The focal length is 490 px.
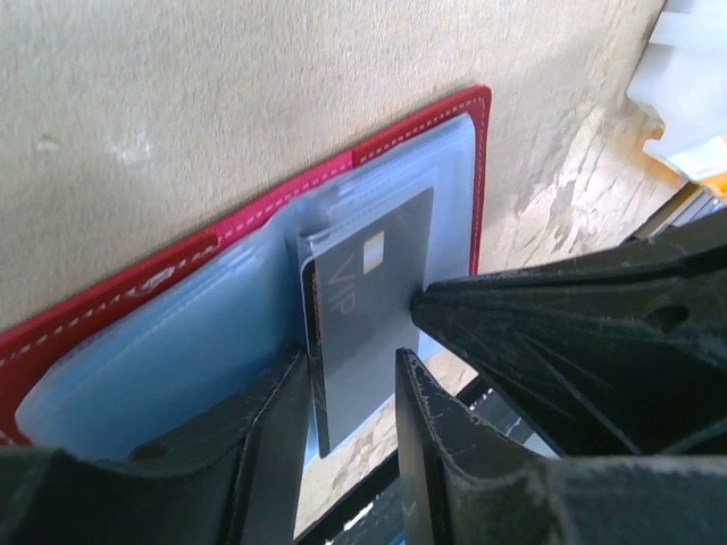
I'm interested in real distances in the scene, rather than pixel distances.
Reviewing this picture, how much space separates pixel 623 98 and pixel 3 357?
0.284m

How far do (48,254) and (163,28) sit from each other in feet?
0.155

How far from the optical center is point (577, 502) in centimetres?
3.1

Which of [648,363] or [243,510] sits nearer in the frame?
[243,510]

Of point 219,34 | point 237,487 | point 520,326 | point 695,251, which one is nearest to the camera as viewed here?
point 237,487

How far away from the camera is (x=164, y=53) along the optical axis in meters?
0.092

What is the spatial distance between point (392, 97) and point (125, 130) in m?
0.073

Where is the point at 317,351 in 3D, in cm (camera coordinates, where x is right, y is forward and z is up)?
(-1.3, 14.2, -2.3)

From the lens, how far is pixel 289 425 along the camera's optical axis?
0.106 m

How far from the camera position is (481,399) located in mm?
291

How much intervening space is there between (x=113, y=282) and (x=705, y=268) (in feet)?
0.455

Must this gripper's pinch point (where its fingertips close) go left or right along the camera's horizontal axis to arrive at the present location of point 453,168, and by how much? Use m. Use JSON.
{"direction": "right", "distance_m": 0.032}

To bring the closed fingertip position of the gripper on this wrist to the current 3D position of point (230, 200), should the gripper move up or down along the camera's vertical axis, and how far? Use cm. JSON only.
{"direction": "up", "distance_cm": 4.2}

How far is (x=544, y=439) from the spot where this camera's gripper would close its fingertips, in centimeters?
6.7

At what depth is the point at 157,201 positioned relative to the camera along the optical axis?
103mm

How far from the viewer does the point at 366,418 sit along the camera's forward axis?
180 mm

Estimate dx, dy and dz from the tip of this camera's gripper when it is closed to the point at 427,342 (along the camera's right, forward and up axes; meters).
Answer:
(0.029, 0.051, -0.003)

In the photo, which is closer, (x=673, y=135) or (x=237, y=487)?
(x=237, y=487)

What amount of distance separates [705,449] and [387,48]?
128 millimetres

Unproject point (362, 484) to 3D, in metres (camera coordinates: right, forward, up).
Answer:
(0.000, 0.233, -0.102)

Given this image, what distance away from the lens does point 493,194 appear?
0.659 feet

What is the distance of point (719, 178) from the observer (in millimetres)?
309

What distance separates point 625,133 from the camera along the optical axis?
0.917 ft

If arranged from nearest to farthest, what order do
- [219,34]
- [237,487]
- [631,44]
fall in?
[237,487] < [219,34] < [631,44]

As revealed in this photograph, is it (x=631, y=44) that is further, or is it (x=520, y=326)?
(x=631, y=44)

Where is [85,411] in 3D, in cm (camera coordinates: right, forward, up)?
(-5.8, 10.3, -2.9)

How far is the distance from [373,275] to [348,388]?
42mm
